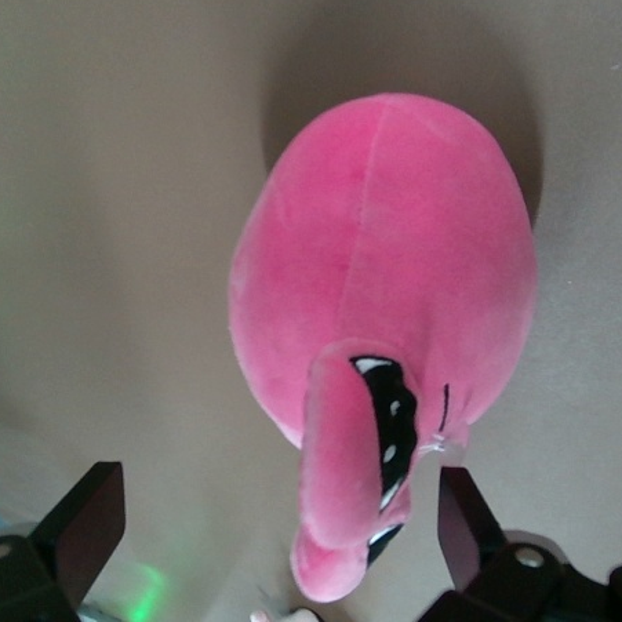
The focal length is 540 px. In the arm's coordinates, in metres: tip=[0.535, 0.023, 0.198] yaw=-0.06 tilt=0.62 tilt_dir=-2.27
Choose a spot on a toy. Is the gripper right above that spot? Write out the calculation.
Toy: at (381, 279)
Spot straight below the gripper: (422, 242)
Offset right in the image ~ 0.009 m, ignoring height (the point only appears left of the landing spot because of the viewpoint)
Offset up in the image ~ 0.044 m, ignoring height (the point only appears below the landing spot because of the viewpoint)
Image right, in the arm's axes = (cos(yaw), sin(yaw)) = (cos(-0.06), sin(-0.06)) = (0.998, -0.060)
Image up, in the arm's axes = (-sin(yaw), cos(yaw)) = (0.060, 0.998)
Move = offset right * image right + offset up * image up = 0.009 * (0.998, -0.060) + 0.044 * (0.060, 0.998) = (0.012, 0.043) m
New position = tip + move = (0.535, 0.023) + (0.012, 0.043) = (0.547, 0.066) m
Length of the move = sqrt(0.012**2 + 0.043**2) = 0.045 m
Lined up (within 0.02 m)? 0.045 >= 0.02, so no
